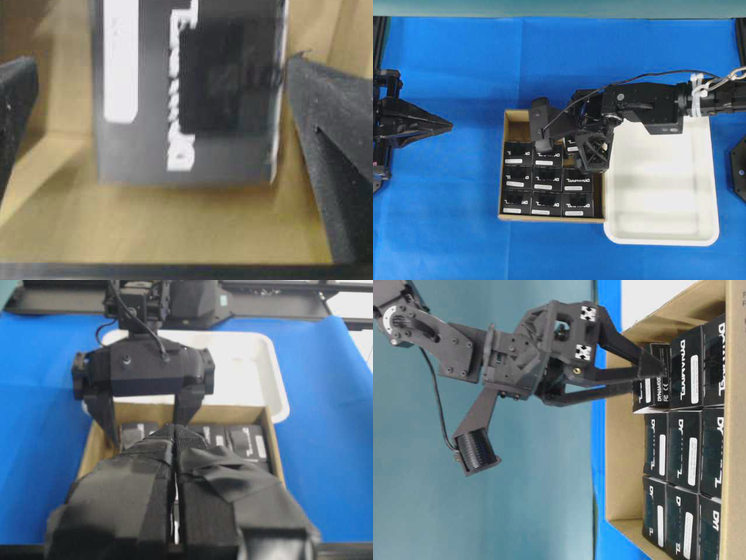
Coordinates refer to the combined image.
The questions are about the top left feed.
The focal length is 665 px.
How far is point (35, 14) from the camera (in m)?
0.211
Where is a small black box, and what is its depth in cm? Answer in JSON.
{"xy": [189, 61], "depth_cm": 16.2}
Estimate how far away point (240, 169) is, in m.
0.175
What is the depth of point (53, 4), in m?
0.210
